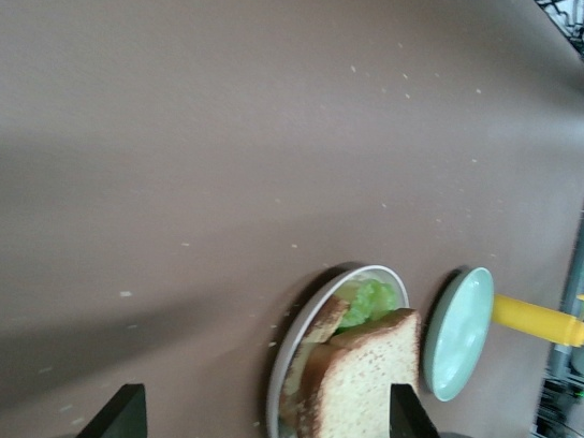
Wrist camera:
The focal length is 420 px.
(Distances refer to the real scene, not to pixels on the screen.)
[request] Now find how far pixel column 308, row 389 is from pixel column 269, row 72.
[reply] 215 mm
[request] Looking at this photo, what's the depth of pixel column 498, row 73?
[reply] Looks like 564 mm.
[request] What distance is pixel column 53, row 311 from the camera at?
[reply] Depth: 203 mm.
